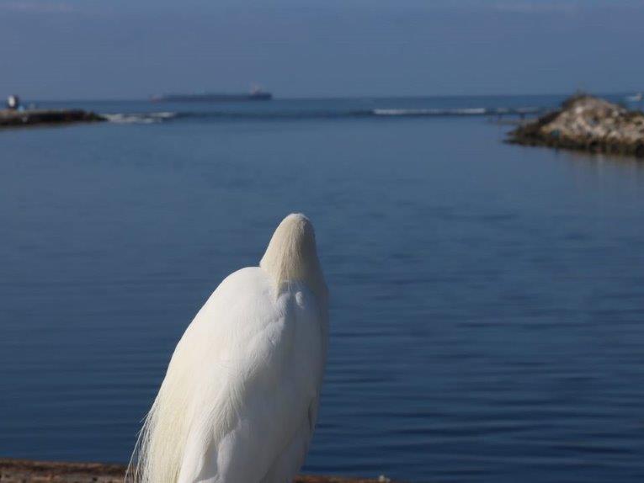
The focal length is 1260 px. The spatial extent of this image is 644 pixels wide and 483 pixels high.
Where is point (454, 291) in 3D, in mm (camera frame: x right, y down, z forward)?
(1253, 475, 11998)

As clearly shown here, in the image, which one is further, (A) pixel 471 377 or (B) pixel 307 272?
(A) pixel 471 377

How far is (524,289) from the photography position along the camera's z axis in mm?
12169

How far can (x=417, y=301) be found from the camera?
11.4 metres

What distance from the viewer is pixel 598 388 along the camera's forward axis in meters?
8.29

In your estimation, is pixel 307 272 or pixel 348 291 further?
pixel 348 291

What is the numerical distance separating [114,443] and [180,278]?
5675 mm

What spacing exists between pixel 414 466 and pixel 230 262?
7345 mm

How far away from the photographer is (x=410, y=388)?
8.22 m

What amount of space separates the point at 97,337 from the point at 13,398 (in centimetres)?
179

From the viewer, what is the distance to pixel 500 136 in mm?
51069

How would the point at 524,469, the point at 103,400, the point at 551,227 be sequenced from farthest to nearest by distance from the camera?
1. the point at 551,227
2. the point at 103,400
3. the point at 524,469

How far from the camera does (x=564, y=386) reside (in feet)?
27.3

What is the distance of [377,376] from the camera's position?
28.0 ft

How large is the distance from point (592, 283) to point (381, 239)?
412 centimetres

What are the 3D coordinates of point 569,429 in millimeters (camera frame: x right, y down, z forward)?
(1433, 1090, 7340)

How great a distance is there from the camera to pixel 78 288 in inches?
476

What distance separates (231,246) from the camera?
15043 millimetres

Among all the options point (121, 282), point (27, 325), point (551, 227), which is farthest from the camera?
point (551, 227)

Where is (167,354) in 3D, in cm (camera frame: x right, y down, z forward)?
(-112, 82, 913)

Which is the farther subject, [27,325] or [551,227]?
[551,227]

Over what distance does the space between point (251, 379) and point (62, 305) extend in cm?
771

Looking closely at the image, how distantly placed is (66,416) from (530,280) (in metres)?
6.35
